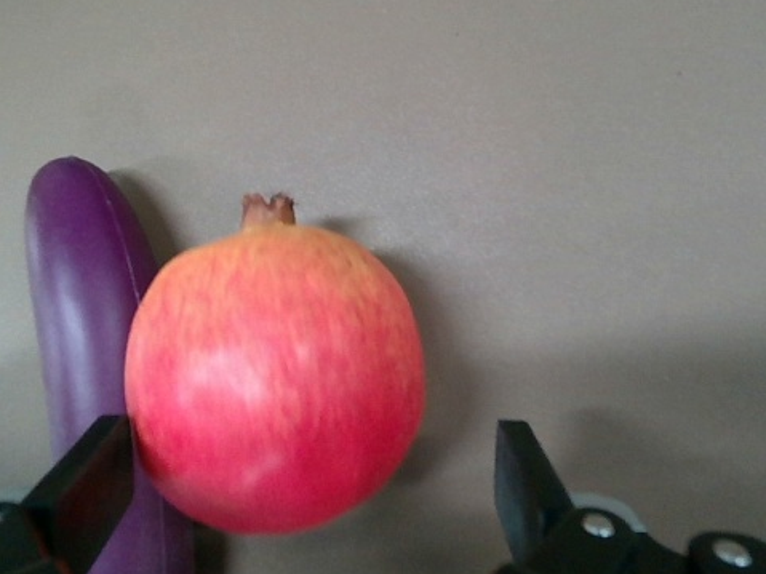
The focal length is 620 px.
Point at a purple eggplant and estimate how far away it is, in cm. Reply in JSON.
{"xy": [91, 261], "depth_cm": 19.3}
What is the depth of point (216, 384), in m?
0.135
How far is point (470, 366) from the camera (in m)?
0.189
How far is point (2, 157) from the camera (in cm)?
25.3
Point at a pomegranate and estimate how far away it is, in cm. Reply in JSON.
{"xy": [277, 360], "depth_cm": 13.6}
